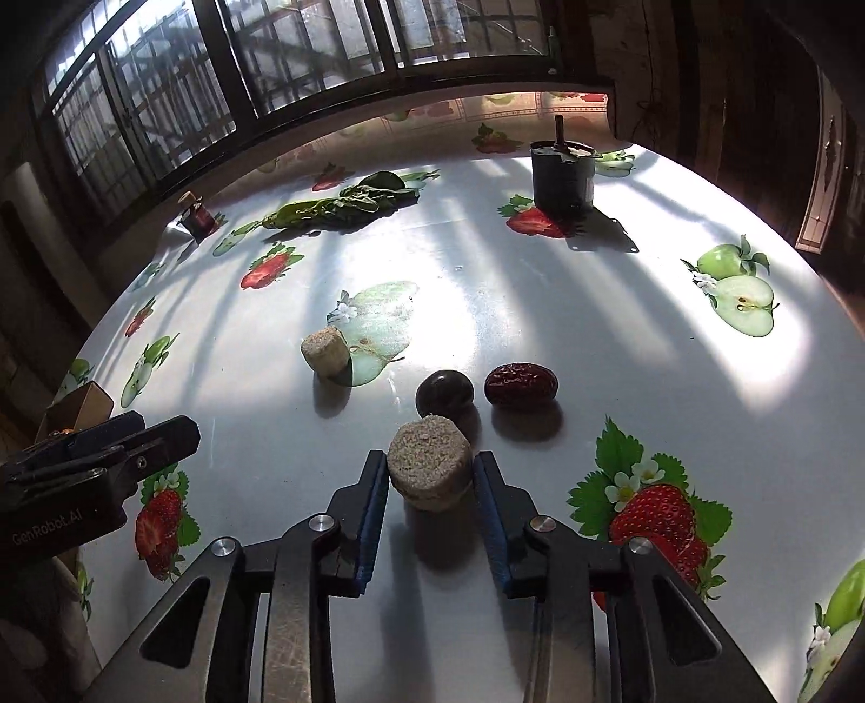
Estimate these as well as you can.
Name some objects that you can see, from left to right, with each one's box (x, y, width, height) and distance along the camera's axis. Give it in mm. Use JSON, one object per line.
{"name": "small dark glass bottle", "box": [178, 191, 39, 52], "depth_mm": 463}
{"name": "dark brown round nut", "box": [415, 369, 59, 52], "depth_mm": 143}
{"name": "dried red date", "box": [484, 362, 74, 48], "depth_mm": 136}
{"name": "black cylindrical pot", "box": [531, 141, 64, 76], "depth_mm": 226}
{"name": "green leafy vegetable", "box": [567, 471, 47, 69], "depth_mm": 111}
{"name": "green leafy vegetable", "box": [596, 416, 47, 64], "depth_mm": 124}

